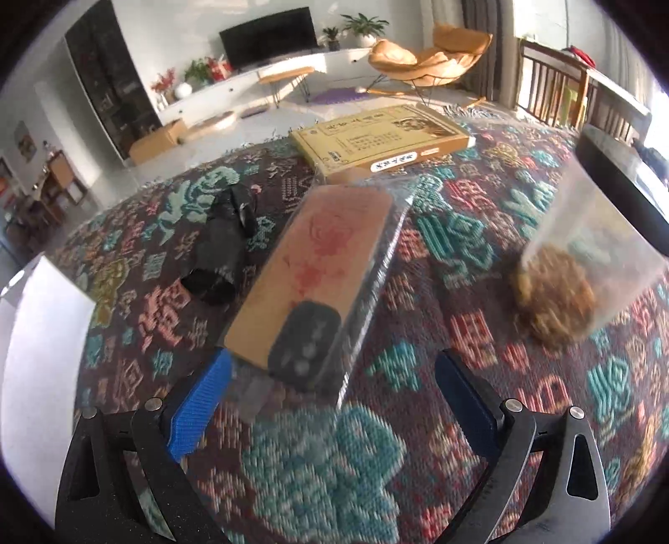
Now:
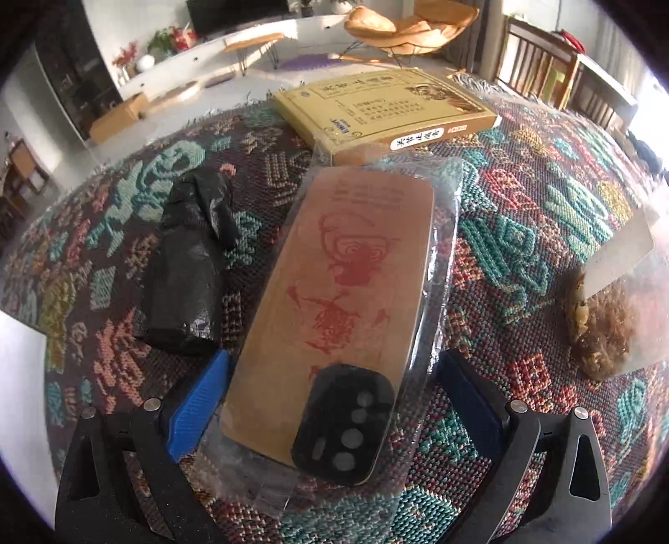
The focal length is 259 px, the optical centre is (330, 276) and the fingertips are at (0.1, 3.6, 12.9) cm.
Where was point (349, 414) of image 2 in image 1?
[310, 332]
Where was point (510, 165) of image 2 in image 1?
[476, 177]
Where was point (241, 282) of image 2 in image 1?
[257, 259]
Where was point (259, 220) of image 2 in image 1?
[274, 221]
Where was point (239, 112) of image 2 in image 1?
[266, 145]
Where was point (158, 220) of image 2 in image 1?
[203, 221]
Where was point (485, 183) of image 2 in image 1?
[447, 191]
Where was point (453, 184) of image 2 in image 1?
[411, 193]
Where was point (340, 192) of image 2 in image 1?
[325, 201]
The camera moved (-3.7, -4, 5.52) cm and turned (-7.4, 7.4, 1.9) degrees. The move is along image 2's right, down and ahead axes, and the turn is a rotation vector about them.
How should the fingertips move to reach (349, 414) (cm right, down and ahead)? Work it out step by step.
Match in image 1: (310, 332)
Lens distortion: too large to triangulate
Depth by eye ≈ 9.1 cm
Right of the camera ≈ 0.7 cm
Down from the camera ≈ 5.4 cm
Offset = (right, down, depth) - fingertips = (0.7, 5.4, 9.1) - (0.1, 3.6, 12.9) = (0.6, 1.8, -3.8) cm
Between the fingers? maybe
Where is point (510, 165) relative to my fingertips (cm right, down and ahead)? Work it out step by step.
Match in image 1: (476, 177)
Lens distortion: too large to triangulate
Depth by eye ≈ 16.4 cm
Right of the camera ≈ 15.1 cm
Down from the camera ≈ -9.3 cm
Offset = (right, down, depth) - fingertips = (15.1, -9.3, 16.4) - (0.1, 3.6, 12.9) = (15.0, -12.9, 3.5) cm
Between the fingers? no
